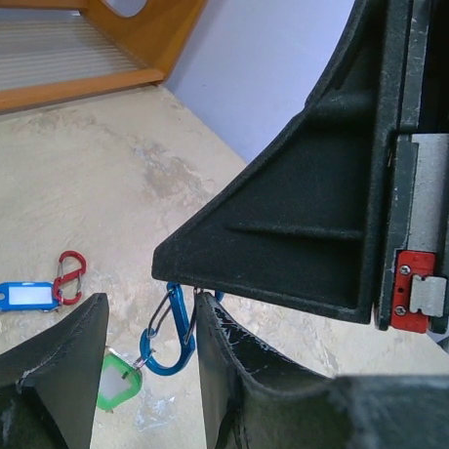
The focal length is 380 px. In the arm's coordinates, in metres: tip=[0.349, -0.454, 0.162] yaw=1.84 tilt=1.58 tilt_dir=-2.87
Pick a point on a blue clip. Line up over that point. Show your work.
Blue clip: at (175, 293)
Where the gripper would land: (66, 414)
Gap right in the image ≈ 0.010 m
Gap up in the image ≈ 0.005 m
Image right, in the arm's axes = (cos(yaw), sin(yaw)) = (cos(1.84), sin(1.84)) = (-0.266, 0.964)
Image up, in the arm's axes = (-sin(yaw), cos(yaw)) = (-0.964, -0.266)
Move = gap right × image right + gap up × image up = 0.010 × (-0.266, 0.964) + 0.005 × (-0.964, -0.266) = (-0.007, 0.008) m
New position = tip + move = (0.349, -0.454) + (-0.007, 0.008) = (0.342, -0.446) m
Length of the move = √((-0.007)² + 0.008²) = 0.011 m
Lined up before moving (within 0.02 m)? 0.011 < 0.02, so yes
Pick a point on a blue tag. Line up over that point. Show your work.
Blue tag: at (10, 297)
Where the gripper would land: (66, 414)
Gap right in the image ≈ -0.055 m
Gap up in the image ≈ 0.069 m
Image right, in the arm's axes = (cos(yaw), sin(yaw)) = (cos(1.84), sin(1.84)) = (-0.266, 0.964)
Image up, in the arm's axes = (-sin(yaw), cos(yaw)) = (-0.964, -0.266)
Move = gap right × image right + gap up × image up = -0.055 × (-0.266, 0.964) + 0.069 × (-0.964, -0.266) = (-0.052, -0.071) m
New position = tip + move = (0.349, -0.454) + (-0.052, -0.071) = (0.297, -0.525) m
Length of the move = √((-0.052)² + (-0.071)²) = 0.088 m
Lined up before moving (within 0.02 m)? 0.088 ≥ 0.02, so no
